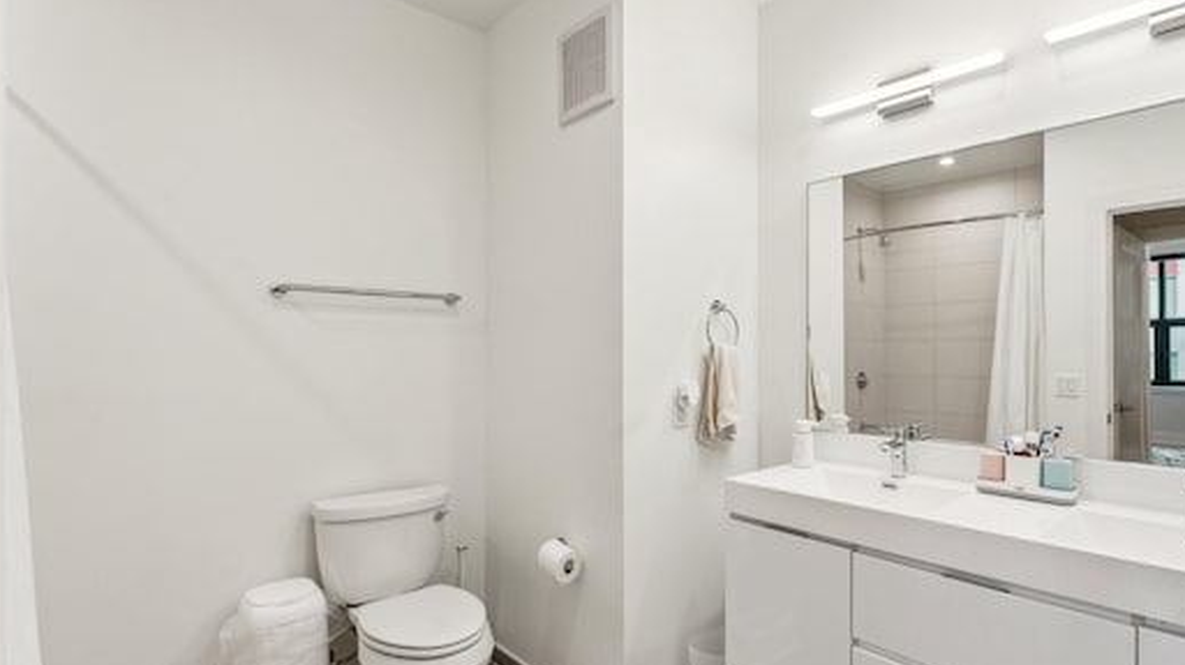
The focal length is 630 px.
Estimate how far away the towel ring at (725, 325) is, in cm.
227.1
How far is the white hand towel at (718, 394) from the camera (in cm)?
215.8
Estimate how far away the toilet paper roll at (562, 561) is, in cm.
208.6
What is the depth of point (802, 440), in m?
2.225
